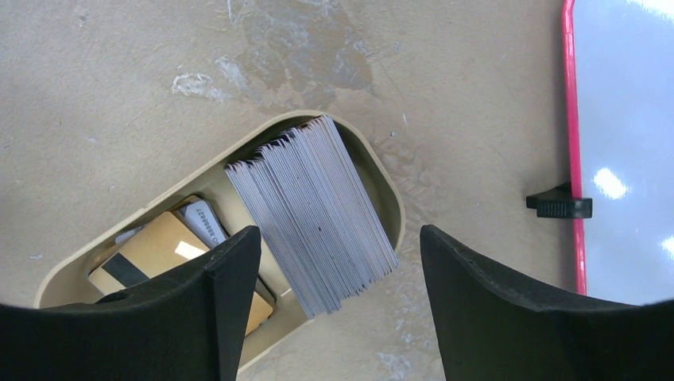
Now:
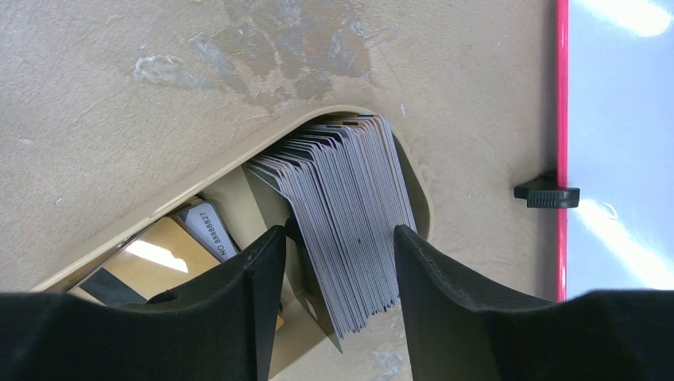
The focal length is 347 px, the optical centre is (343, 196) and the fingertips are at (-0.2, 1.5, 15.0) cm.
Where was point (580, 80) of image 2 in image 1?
[590, 89]
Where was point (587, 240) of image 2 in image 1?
[608, 253]
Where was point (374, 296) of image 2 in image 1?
[344, 280]
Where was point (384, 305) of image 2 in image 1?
[355, 290]
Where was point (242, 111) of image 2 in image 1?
[256, 119]
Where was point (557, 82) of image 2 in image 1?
[566, 92]
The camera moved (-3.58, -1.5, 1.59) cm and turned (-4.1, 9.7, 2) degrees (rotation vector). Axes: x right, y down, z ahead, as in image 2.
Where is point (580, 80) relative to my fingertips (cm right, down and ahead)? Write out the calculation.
In image 1: (590, 89)
Lens distortion: small
With the camera's turn undone = (590, 89) rotated by (4.1, -9.7, -2) degrees = (511, 66)
Disparity in x = 511 - 580 = -69 px
Pixels from centre = 511 - 343 = 168 px
Depth = (focal length * move right - pixels from centre * move ahead) / disparity = (347 * (-3.58) - 168 * 1.59) / (-69) = (-1242.26 - 267.12) / (-69) = -1509.38 / (-69) = 21.9 cm
Right of the camera: about 15.2 cm
Down from the camera: about -7.4 cm
Offset = (right, down, depth) - fingertips = (15.2, -7.4, 21.9) - (-0.2, 1.5, 15.0) = (15.4, -8.9, 6.9) cm
Between the fingers? no
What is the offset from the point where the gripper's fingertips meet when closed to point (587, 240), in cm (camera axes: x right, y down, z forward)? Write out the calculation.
In image 1: (608, 253)
Lens distortion: small
With the camera's turn undone = (608, 253) rotated by (4.1, -9.7, -2) degrees = (525, 216)
Disparity in x = 525 - 587 = -62 px
Pixels from centre = 525 - 343 = 182 px
Depth = (focal length * move right - pixels from centre * move ahead) / disparity = (347 * (-3.58) - 182 * 1.59) / (-62) = (-1242.26 - 289.38) / (-62) = -1531.64 / (-62) = 24.7 cm
Right of the camera: about 17.7 cm
Down from the camera: about 3.2 cm
Offset = (right, down, depth) - fingertips = (17.7, 3.2, 24.7) - (-0.2, 1.5, 15.0) = (17.9, 1.7, 9.7) cm
Between the fingers? no
